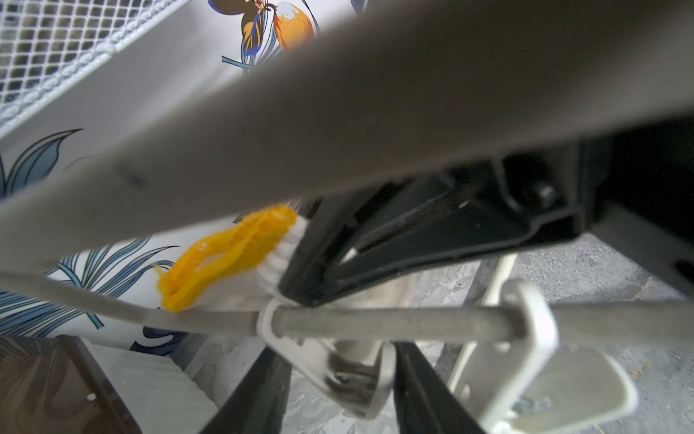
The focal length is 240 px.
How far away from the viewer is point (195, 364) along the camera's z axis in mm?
342

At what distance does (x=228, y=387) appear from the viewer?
1.029 ft

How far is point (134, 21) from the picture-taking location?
12.5cm

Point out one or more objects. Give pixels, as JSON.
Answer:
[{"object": "white clip", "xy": [349, 379]}, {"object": "hanger bar", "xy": [394, 324]}]

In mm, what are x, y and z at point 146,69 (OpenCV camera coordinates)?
(-207, -134, 256)

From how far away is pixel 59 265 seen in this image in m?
0.248

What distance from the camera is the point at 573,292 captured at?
260 mm

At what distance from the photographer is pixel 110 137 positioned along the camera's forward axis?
0.248 m

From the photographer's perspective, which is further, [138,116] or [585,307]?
[138,116]

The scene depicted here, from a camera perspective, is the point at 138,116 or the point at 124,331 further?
the point at 124,331

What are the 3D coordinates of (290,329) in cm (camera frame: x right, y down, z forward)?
(-1.6, 3.6, 7.4)

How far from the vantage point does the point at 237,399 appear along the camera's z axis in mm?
62

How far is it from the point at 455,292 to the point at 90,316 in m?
0.431

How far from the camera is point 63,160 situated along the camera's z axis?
0.748ft

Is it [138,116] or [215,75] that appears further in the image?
[215,75]

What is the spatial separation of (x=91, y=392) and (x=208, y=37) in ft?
1.144

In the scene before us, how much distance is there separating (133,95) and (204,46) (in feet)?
0.317

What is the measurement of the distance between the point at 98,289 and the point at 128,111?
0.193m
